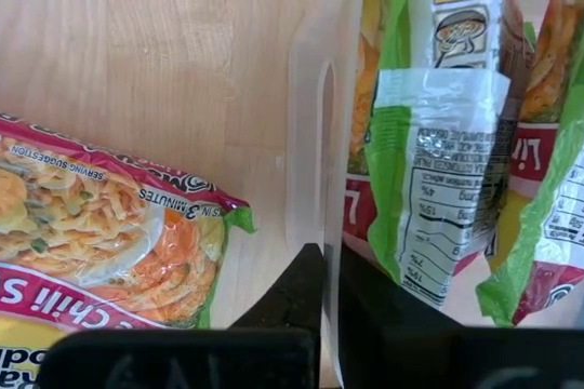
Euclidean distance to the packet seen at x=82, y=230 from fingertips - 7.8 centimeters
